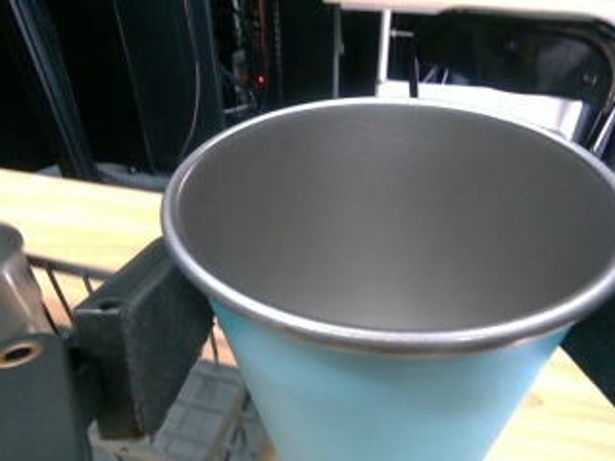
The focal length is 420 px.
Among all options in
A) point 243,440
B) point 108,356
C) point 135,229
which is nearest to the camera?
point 108,356

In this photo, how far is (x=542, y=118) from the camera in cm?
157.6

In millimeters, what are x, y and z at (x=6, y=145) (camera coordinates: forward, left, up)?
(1384, 952, 272)

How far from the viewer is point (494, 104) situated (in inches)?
62.77

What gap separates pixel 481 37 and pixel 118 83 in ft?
3.71

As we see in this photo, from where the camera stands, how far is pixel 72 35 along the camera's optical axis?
1326 mm

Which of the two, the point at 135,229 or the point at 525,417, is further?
the point at 135,229

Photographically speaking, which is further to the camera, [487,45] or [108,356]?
[487,45]

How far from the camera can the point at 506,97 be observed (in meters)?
1.57

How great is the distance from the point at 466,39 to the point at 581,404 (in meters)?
0.78

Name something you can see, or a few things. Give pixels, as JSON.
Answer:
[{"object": "blue cup", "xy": [400, 289]}]

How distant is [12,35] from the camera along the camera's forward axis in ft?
4.05

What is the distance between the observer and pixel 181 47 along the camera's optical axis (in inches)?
54.43

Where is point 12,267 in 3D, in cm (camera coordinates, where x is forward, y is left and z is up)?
(23.4, 15.8, -2.0)

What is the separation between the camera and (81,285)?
15.88 inches

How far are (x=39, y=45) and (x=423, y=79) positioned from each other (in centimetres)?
142.9

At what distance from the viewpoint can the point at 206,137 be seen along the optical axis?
5.080 feet

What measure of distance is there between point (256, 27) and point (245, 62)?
0.570ft
